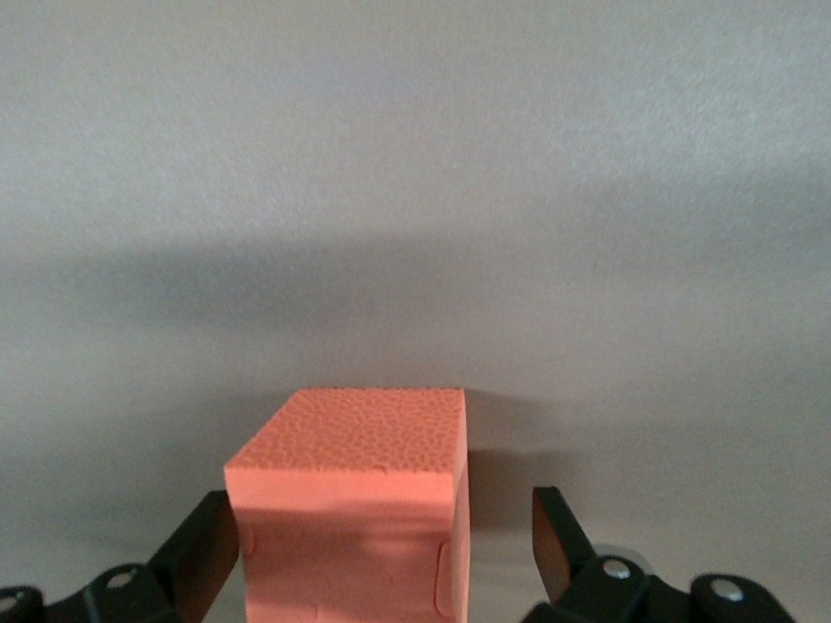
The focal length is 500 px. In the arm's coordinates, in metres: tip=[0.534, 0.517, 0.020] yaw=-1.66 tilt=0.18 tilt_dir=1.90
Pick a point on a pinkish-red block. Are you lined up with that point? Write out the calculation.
Pinkish-red block: pixel (347, 489)
Spot straight below the gripper: (385, 496)
Error right in the image ≈ 0.000 m
Error up in the image ≈ 0.024 m
Image right, in the arm's axes = (cos(yaw), sin(yaw)) = (cos(-1.66), sin(-1.66)) = (-0.089, -0.996)
Image up, in the arm's axes = (-sin(yaw), cos(yaw)) = (0.996, -0.089)
Move = error right × image right + error up × image up = 0.000 × (-0.089, -0.996) + 0.024 × (0.996, -0.089) = (0.024, -0.002) m
New position = tip + move = (0.534, 0.517) + (0.024, -0.002) = (0.558, 0.515) m
Distance to move = √(0.024² + (-0.002)²) = 0.024 m
Lined up (within 0.02 m)? 0.024 ≥ 0.02, so no
